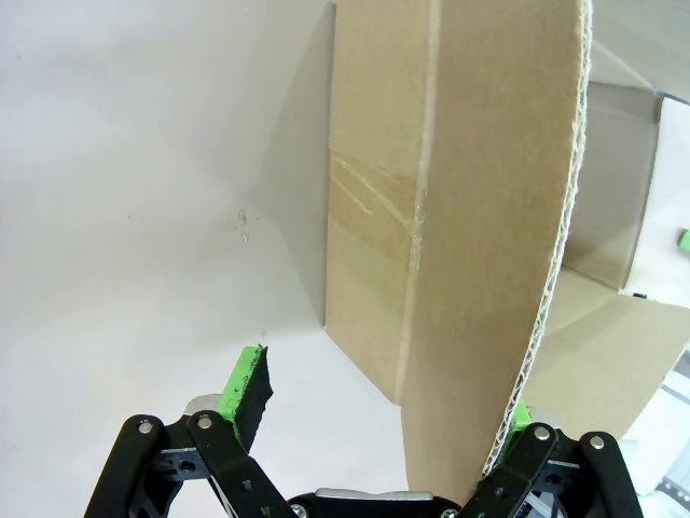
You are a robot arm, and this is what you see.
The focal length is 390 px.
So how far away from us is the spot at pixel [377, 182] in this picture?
approx. 19.4 centimeters
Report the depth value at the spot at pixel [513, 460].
approx. 8.1 centimeters
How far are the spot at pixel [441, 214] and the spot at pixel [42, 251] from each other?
approx. 22.4 centimeters
